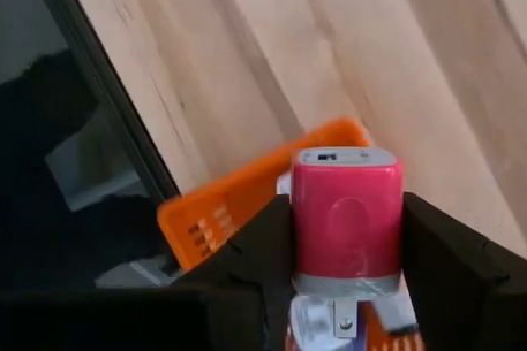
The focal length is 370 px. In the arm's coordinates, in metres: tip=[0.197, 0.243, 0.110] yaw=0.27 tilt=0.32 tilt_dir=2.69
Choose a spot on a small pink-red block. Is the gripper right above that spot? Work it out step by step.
Small pink-red block: pixel (345, 211)
Where the gripper would land: (353, 209)
Gap right in the image ~ 0.000 m
Gap up in the image ~ 0.005 m
Image right, in the arm's axes = (cos(yaw), sin(yaw)) = (cos(0.27), sin(0.27)) = (0.964, 0.267)
Image up, in the arm's axes = (-sin(yaw), cos(yaw)) = (-0.267, 0.964)
Move = gap right * image right + gap up * image up = 0.000 * (0.964, 0.267) + 0.005 * (-0.267, 0.964) = (-0.001, 0.005) m
Target = tip + move = (0.197, 0.243) + (-0.001, 0.005) = (0.196, 0.248) m
Length of the move = sqrt((-0.001)**2 + 0.005**2) = 0.005 m
Lined up (within 0.02 m)? 0.005 < 0.02, so yes
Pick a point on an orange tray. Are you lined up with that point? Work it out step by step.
Orange tray: pixel (241, 204)
Where the gripper would land: (353, 209)
Gap right in the image ~ -0.089 m
Gap up in the image ~ -0.040 m
Image right, in the arm's axes = (cos(yaw), sin(yaw)) = (cos(0.27), sin(0.27)) = (0.964, 0.267)
Image up, in the arm's axes = (-sin(yaw), cos(yaw)) = (-0.267, 0.964)
Move = gap right * image right + gap up * image up = -0.089 * (0.964, 0.267) + (-0.040) * (-0.267, 0.964) = (-0.075, -0.062) m
Target = tip + move = (0.197, 0.243) + (-0.075, -0.062) = (0.122, 0.181) m
Length of the move = sqrt((-0.075)**2 + (-0.062)**2) = 0.097 m
Lined up (within 0.02 m)? 0.097 >= 0.02, so no
